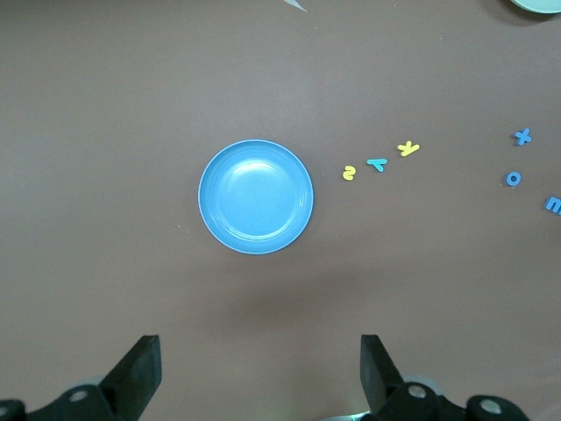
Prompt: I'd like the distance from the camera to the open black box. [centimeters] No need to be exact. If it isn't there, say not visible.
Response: not visible

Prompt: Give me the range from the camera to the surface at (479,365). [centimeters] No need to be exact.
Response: 66

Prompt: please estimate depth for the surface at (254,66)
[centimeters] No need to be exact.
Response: 58

